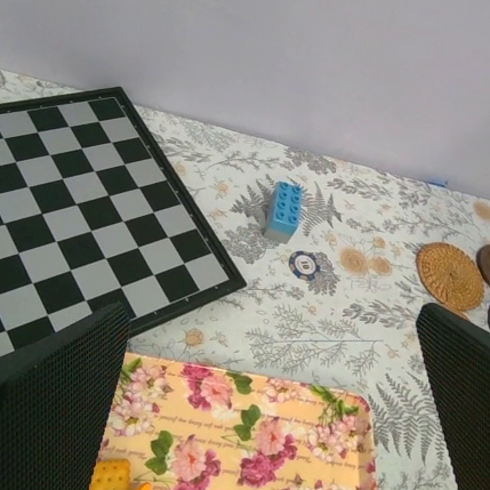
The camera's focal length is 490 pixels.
Q: Where would the checkerboard at 18,219 land, top or bottom, once the image is given a quarter-turn clockwise?
A: top
B: bottom
A: A
Q: Suppose a robot drags the yellow square cracker a little to the left. Relative to the image, is that toward the centre or away from the centre?
A: away from the centre
B: toward the centre
A: A
Q: What sign is the yellow square cracker's horizontal offset from centre if rightward counts as positive, negative or positive?
A: positive
B: negative
A: B
